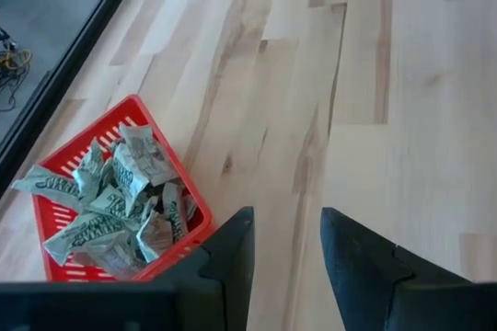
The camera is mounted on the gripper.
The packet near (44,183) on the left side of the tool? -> yes
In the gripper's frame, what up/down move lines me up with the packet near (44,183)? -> For the arm to point straight at the packet near (44,183), its up/down shift in the gripper frame is 3.7 cm down.
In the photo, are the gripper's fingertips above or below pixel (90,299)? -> In the photo, the gripper's fingertips are above pixel (90,299).
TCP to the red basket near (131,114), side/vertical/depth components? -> Shift 12.5 cm left, 1.1 cm up and 16.3 cm forward.
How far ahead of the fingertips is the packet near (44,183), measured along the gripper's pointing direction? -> That'd be 12.1 cm.
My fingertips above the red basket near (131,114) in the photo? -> No.
